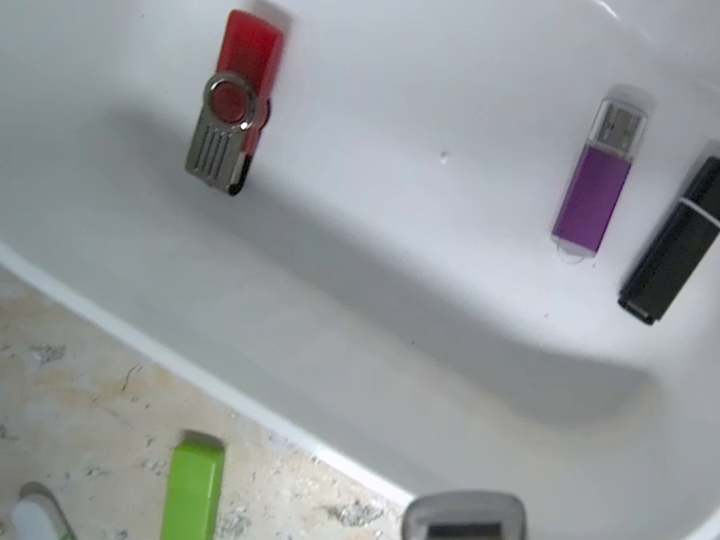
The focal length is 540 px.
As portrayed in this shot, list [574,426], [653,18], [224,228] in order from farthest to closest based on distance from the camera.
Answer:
[224,228] → [574,426] → [653,18]

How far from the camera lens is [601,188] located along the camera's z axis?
6.97 inches

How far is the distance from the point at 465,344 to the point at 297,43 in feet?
0.38

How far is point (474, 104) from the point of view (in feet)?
0.63

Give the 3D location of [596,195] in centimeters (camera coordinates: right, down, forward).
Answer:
(8.2, -2.4, 17.8)

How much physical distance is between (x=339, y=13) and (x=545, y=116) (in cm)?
7.8

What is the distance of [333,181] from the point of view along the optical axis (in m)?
0.20

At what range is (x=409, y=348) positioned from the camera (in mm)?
207

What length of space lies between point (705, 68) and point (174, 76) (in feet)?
0.61

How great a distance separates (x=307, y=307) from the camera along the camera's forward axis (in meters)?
0.21

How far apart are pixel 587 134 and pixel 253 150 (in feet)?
0.39

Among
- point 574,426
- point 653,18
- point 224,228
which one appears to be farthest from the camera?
point 224,228

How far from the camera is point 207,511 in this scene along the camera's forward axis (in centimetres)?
23.1

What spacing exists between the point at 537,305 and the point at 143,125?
15.8 centimetres

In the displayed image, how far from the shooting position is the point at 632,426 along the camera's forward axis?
0.19 m

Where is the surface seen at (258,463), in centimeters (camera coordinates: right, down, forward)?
(-4.0, 7.6, 23.2)

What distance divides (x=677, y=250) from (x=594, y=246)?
2.9 cm

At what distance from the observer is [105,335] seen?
9.44 inches

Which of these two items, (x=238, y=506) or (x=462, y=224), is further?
(x=238, y=506)

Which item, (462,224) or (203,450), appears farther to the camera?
(203,450)

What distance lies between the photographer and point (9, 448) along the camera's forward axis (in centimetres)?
25.8

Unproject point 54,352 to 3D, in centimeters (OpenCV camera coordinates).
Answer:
(-12.1, 3.3, 24.6)
